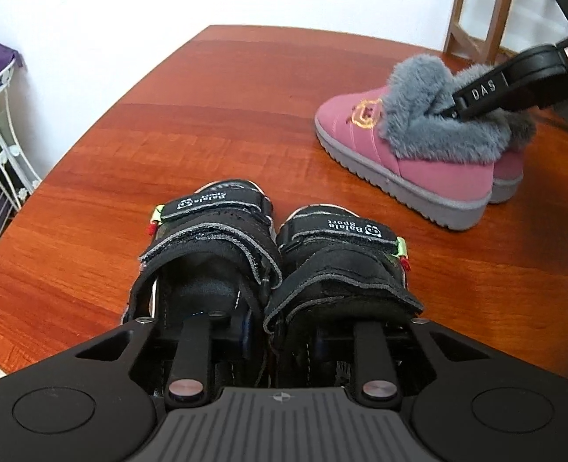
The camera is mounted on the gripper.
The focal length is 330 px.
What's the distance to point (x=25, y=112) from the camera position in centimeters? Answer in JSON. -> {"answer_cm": 87.0}
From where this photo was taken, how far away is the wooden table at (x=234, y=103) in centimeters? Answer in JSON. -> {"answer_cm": 37.5}
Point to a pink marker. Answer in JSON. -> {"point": null}
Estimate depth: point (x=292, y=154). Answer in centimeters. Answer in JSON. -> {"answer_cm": 31.5}
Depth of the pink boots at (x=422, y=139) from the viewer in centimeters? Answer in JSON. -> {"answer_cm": 21.9}
